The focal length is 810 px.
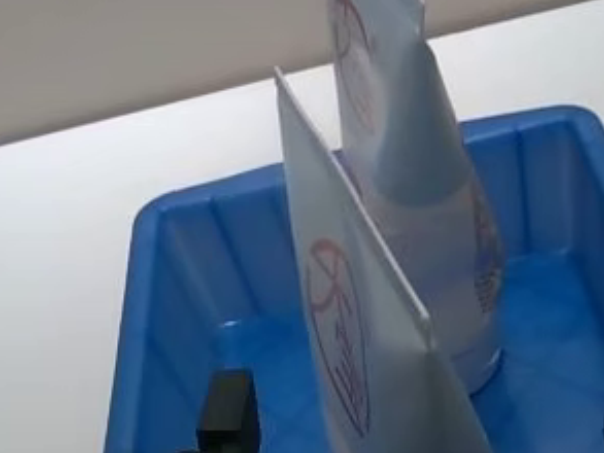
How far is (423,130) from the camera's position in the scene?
204 mm

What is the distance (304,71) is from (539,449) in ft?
0.946

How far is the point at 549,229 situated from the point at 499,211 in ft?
0.078

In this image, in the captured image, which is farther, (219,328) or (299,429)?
(219,328)

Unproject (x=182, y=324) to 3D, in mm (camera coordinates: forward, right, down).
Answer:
(316, -45, 38)

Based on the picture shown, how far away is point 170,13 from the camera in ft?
1.498

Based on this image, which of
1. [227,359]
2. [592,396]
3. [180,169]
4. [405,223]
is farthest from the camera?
[180,169]

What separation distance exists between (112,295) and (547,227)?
203 mm

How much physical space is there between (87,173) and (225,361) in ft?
0.575

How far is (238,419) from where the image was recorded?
0.164 metres

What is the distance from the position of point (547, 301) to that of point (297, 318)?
10.5 cm

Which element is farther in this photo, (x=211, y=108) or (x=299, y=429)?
(x=211, y=108)

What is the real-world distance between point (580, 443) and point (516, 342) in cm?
5.1

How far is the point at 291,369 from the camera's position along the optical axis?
328 millimetres

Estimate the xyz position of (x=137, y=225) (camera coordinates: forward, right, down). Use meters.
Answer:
(0.323, -0.062, 0.000)

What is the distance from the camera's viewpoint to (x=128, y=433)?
9.73 inches

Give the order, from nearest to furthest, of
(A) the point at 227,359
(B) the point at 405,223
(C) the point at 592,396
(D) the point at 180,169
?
(B) the point at 405,223, (C) the point at 592,396, (A) the point at 227,359, (D) the point at 180,169

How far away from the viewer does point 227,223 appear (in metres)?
0.328

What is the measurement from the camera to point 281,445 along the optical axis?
301mm

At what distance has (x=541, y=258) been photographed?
340 millimetres

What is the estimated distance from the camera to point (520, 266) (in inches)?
13.39

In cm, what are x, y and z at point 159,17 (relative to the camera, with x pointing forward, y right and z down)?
(45.8, -7.5, -11.1)

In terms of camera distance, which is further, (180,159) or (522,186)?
(180,159)
